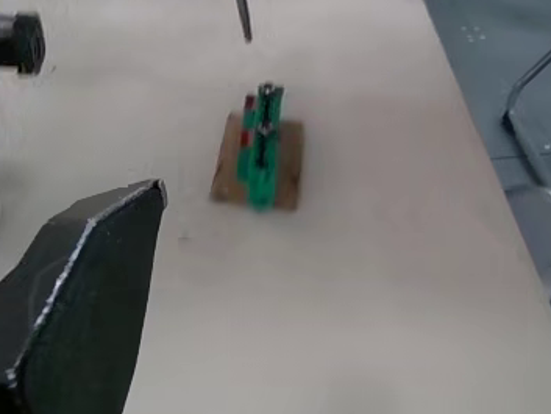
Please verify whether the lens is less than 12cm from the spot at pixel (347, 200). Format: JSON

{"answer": false}

